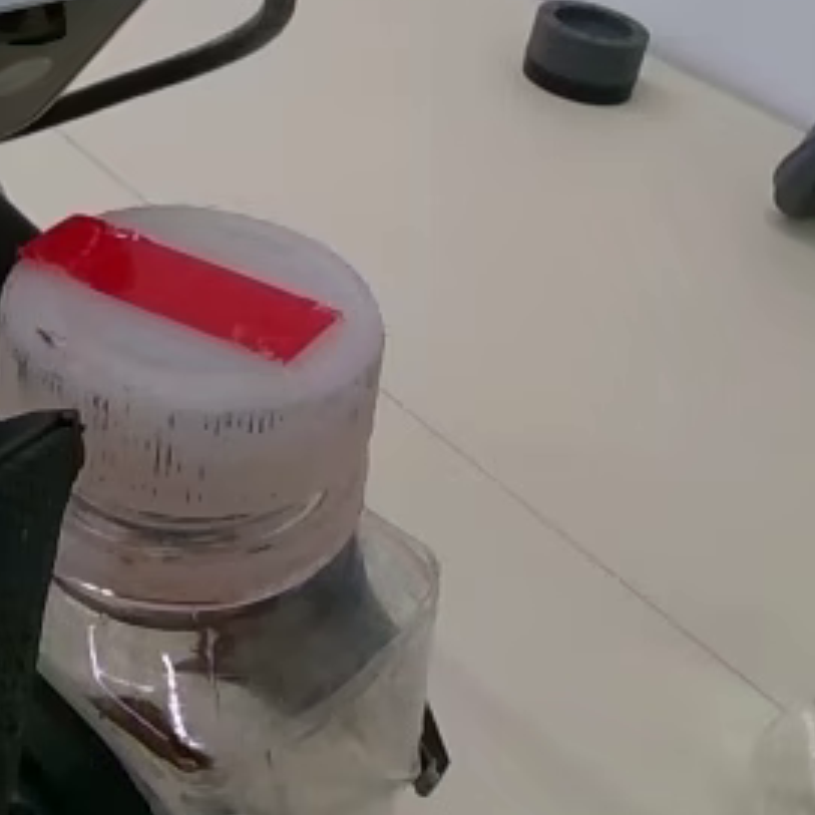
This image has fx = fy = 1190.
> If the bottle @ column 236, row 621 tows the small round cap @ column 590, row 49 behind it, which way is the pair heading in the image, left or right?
Left
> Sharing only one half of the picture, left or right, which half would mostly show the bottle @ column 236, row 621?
Left
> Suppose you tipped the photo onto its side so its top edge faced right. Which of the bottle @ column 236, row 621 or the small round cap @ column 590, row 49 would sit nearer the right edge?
The small round cap
